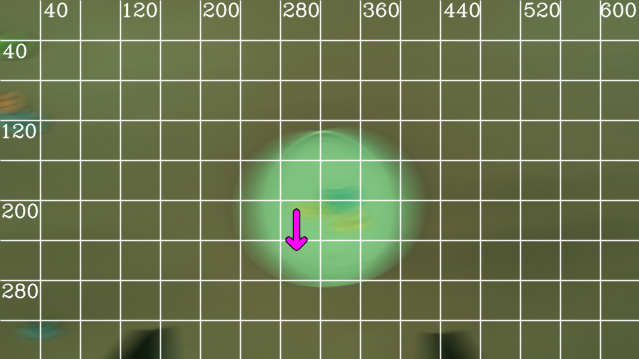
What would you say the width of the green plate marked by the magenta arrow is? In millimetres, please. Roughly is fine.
201 mm

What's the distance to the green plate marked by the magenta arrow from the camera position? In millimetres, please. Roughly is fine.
583 mm

